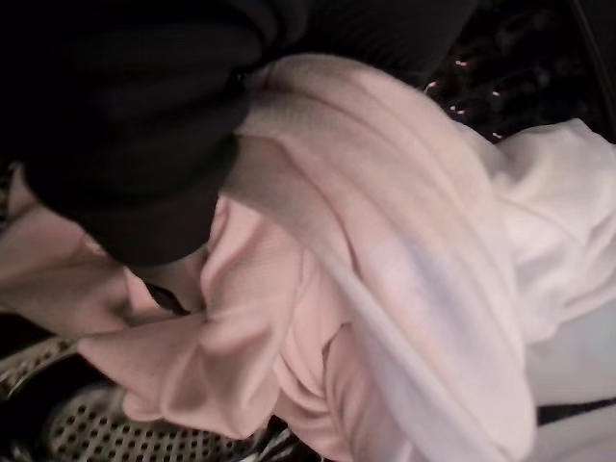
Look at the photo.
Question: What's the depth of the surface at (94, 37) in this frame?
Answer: 4.5 cm.

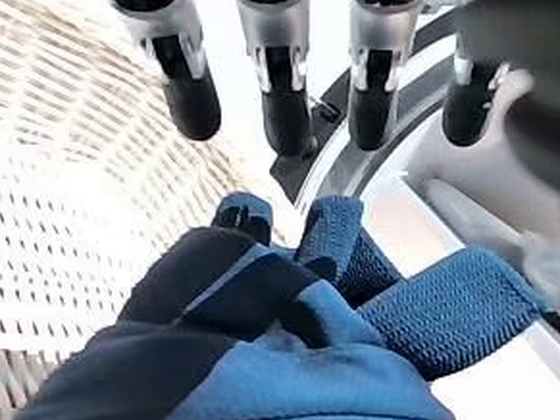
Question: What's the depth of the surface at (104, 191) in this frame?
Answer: 30.1 cm.

